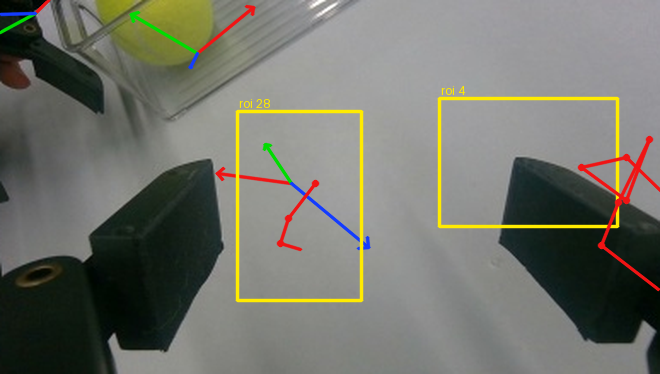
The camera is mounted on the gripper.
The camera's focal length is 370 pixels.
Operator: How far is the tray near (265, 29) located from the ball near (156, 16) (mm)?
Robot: 72 mm
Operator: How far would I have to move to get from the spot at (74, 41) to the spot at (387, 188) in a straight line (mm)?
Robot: 181 mm
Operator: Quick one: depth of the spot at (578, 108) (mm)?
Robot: 180 mm
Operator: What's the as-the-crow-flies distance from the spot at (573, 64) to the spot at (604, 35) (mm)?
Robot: 24 mm
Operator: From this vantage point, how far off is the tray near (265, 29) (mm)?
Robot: 259 mm
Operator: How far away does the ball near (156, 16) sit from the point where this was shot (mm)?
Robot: 213 mm
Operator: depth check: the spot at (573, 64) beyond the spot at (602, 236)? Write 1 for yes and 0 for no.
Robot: 1
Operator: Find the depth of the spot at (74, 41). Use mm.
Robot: 194 mm
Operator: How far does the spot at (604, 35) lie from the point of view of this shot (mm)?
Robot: 190 mm
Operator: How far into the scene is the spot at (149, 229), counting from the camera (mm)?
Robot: 68 mm
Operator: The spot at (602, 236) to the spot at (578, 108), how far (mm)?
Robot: 140 mm
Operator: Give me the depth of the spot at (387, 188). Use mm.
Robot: 190 mm
